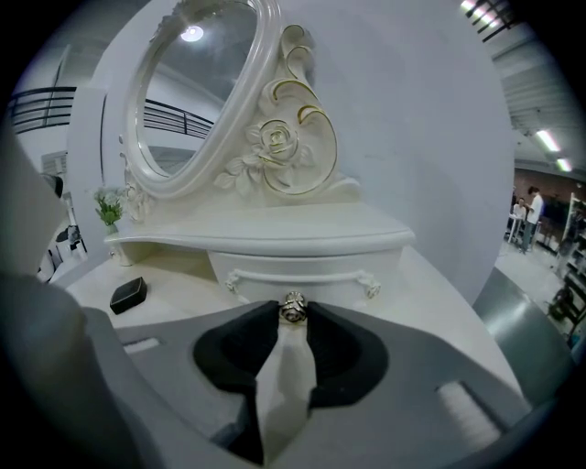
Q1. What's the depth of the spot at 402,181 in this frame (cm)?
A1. Depth: 19.3 centimetres.

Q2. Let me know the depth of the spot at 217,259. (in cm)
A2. Roughly 12.2 centimetres.

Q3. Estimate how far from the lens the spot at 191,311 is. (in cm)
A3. Roughly 14.1 centimetres from the viewpoint.

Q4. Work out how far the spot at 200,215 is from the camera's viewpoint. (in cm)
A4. Roughly 27.2 centimetres.

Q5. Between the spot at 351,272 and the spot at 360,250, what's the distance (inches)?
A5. It comes to 0.8 inches.

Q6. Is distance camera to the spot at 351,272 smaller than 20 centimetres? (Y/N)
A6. Y

